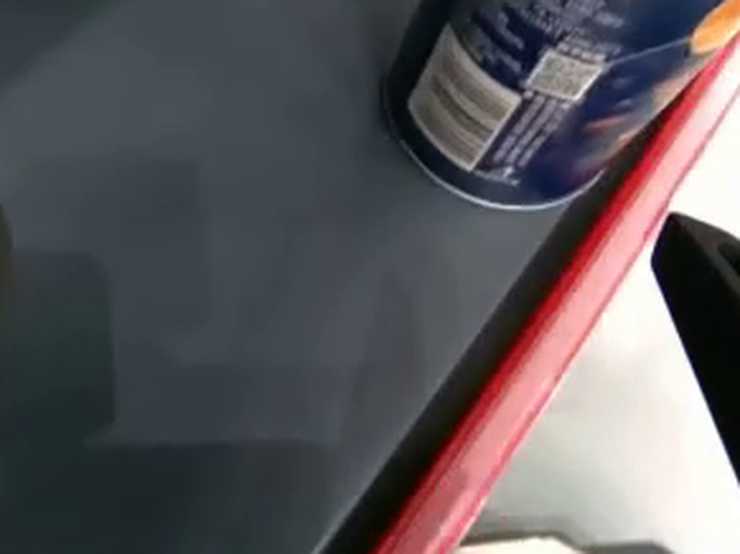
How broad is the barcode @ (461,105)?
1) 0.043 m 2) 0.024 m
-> 2
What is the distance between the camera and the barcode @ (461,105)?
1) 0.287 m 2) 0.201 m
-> 2
